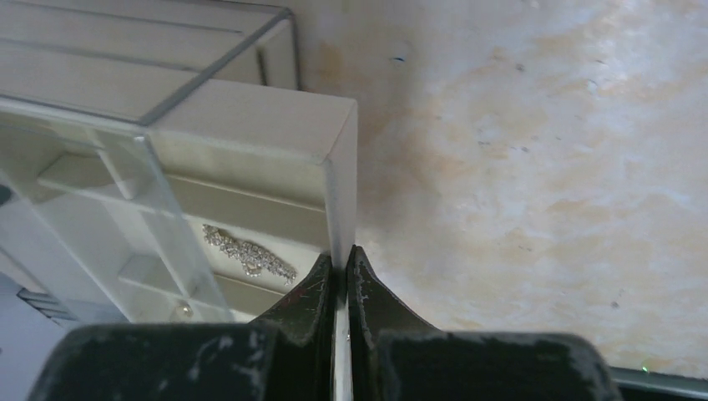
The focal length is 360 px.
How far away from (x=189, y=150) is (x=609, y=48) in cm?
16.7

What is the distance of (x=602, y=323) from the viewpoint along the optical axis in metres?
0.255

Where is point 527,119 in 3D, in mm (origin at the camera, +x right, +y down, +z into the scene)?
(82, -39, 170)

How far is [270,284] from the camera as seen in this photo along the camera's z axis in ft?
0.584

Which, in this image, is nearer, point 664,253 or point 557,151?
point 557,151

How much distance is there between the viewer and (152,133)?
0.314ft

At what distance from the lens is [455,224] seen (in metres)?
0.230

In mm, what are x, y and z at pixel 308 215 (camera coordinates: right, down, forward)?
(-17, 5, 134)

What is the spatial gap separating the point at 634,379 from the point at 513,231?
0.190 metres

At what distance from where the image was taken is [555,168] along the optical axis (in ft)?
0.601

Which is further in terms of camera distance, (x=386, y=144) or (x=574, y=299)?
(x=574, y=299)

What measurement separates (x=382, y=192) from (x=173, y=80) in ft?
0.467

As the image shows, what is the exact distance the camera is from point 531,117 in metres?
0.169

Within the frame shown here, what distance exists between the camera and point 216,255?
171 mm

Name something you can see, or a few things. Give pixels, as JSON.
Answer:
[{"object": "small round bead", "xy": [184, 311]}]

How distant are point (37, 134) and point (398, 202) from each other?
17.9 cm

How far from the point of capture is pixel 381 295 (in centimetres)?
9.2

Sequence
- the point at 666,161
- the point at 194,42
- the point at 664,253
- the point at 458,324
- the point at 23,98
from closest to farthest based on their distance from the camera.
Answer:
the point at 23,98
the point at 194,42
the point at 666,161
the point at 664,253
the point at 458,324
